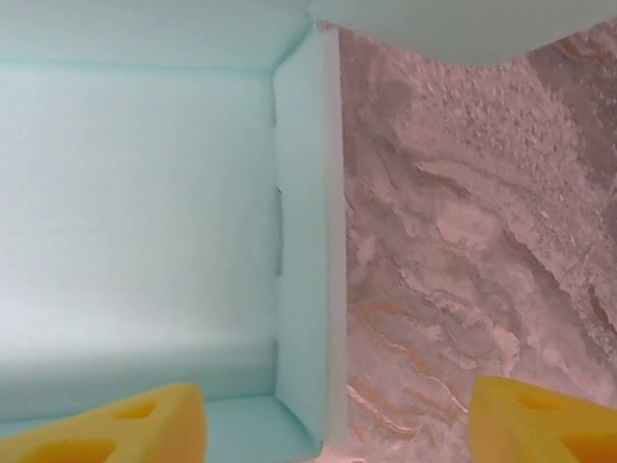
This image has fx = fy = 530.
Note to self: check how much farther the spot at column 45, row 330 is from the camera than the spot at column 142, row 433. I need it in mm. 76
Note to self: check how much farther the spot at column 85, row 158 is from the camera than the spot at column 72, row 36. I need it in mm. 21
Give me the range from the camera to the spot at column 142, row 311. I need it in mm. 157
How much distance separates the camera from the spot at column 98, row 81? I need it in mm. 153
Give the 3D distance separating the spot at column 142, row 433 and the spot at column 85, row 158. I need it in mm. 100
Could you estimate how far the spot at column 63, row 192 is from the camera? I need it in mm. 152
